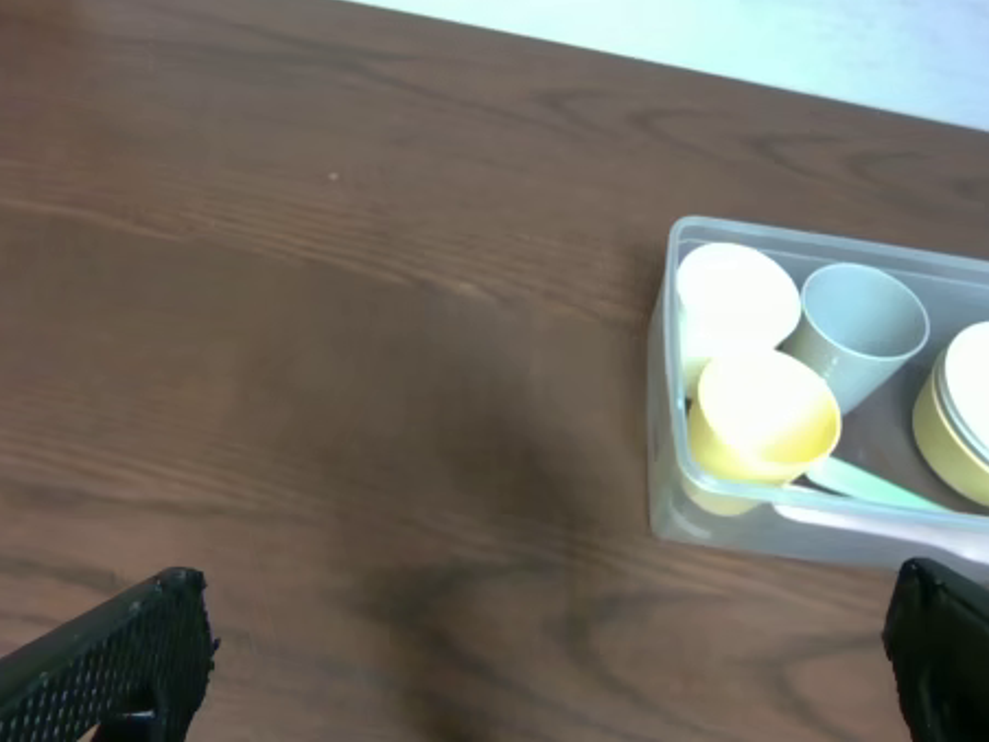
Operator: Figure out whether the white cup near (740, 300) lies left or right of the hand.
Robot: right
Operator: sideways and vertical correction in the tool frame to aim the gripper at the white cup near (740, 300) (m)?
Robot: right 0.123m / down 0.089m
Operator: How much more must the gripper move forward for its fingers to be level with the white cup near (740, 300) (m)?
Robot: approximately 0.323m
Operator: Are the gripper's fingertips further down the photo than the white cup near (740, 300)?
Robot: yes
